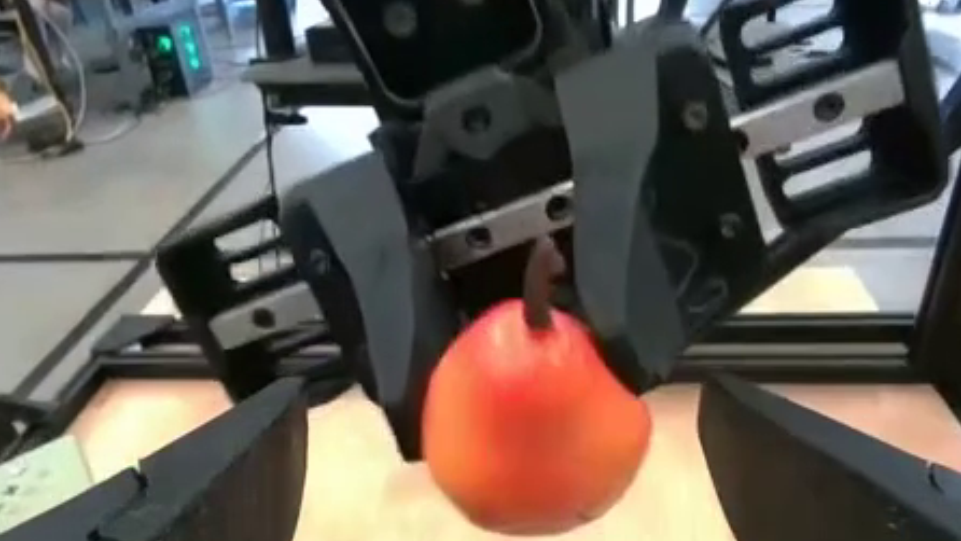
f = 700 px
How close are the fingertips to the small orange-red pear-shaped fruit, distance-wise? 0.9 in
